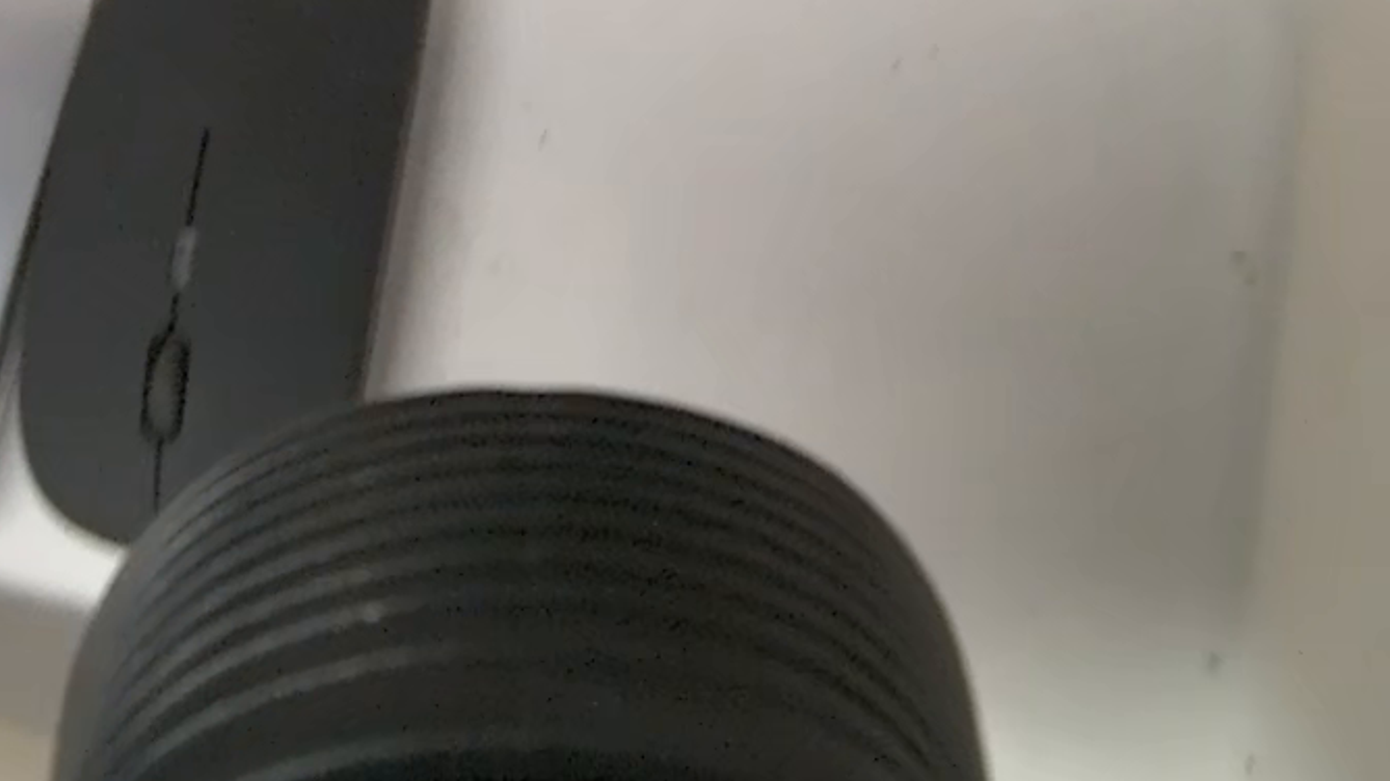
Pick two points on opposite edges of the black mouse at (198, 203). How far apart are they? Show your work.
True size ≈ 5.7 cm
Edges: (43, 177), (387, 236)
Size in pixels = √((387 − 43)² + (236 − 177)²) = 349 px
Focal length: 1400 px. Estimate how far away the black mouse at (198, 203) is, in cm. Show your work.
Distance from the camera = focal length × true size ÷ size in pixels = 1400 × 5.7 ÷ 349 = 22.9 cm
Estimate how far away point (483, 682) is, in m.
0.07
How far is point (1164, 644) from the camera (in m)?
0.21
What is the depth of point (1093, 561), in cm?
21.6
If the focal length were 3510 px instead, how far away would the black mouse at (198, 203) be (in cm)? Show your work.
Distance from the camera = focal length × true size ÷ size in pixels = 3510 × 5.7 ÷ 349 = 57.3 cm
